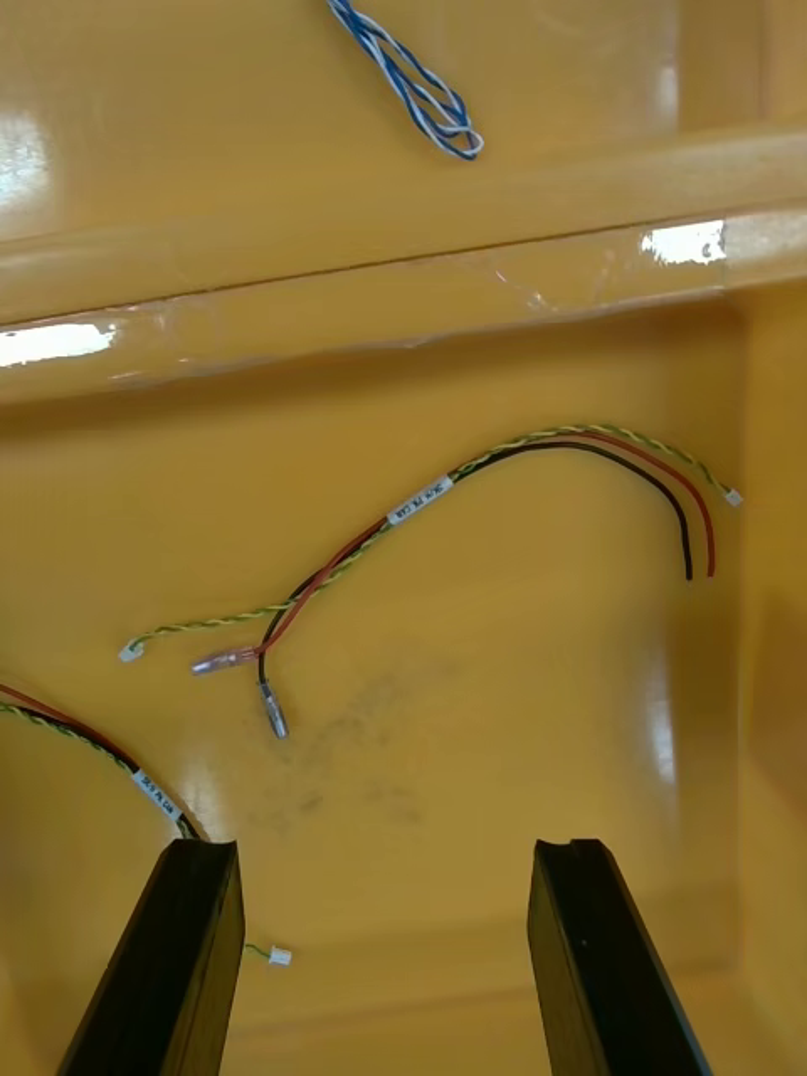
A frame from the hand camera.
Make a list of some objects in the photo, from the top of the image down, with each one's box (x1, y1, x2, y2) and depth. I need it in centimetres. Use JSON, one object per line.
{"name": "blue white twisted cable", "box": [328, 0, 484, 160], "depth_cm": 18.2}
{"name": "yellow plastic bin", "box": [0, 0, 807, 1076], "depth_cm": 13.6}

